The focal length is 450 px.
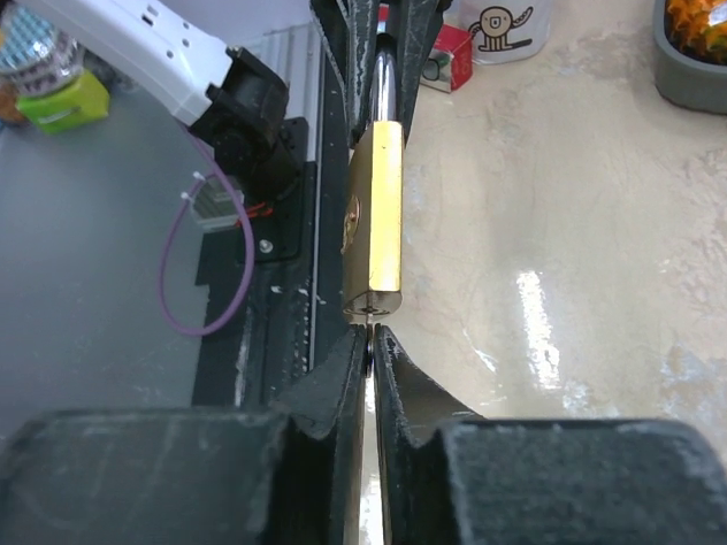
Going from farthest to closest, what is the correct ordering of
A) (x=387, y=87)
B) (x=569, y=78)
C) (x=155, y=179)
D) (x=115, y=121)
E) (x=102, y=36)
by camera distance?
(x=115, y=121)
(x=155, y=179)
(x=569, y=78)
(x=102, y=36)
(x=387, y=87)

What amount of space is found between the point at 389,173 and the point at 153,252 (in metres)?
0.465

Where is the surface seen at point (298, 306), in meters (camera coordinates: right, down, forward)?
(-0.063, 0.033, 0.442)

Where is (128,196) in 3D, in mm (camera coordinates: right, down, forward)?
(-296, -96, 573)

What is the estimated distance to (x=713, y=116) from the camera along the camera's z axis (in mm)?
431

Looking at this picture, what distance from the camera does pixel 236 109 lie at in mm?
384

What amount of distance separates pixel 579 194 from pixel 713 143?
0.442 feet

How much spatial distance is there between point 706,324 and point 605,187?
15.0 centimetres

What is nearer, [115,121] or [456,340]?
[456,340]

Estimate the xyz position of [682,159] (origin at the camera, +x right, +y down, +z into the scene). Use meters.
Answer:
(0.302, -0.107, 0.418)

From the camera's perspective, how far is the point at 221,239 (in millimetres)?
498

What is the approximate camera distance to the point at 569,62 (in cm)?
50.8

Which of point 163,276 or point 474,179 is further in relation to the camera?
point 163,276

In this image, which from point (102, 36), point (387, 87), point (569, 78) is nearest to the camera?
point (387, 87)

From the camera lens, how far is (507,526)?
0.029 m

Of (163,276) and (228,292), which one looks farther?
(163,276)

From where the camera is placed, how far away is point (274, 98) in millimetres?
414

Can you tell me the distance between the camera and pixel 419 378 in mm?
96

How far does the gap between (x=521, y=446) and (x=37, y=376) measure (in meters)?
0.572

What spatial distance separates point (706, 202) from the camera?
1.286 feet

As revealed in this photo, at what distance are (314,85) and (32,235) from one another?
40.9cm

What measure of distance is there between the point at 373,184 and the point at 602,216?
0.364 meters

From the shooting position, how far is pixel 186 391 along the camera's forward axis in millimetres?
422
